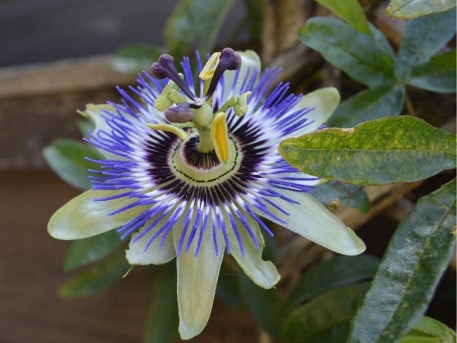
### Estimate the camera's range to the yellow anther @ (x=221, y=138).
199 mm

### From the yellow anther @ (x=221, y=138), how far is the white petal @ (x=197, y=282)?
36 mm

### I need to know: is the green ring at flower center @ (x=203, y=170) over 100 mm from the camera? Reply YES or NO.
YES

